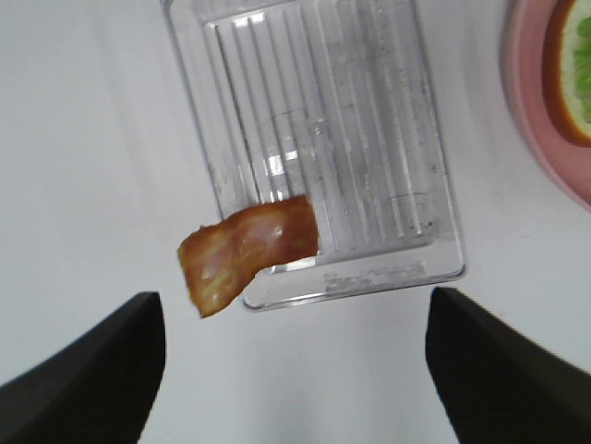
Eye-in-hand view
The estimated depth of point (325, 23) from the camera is 29 cm.
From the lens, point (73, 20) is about 30 cm away.
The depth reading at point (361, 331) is 32 cm.
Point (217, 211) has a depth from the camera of 31 cm.
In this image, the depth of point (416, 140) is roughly 29 cm.
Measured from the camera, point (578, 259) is 30 cm away.
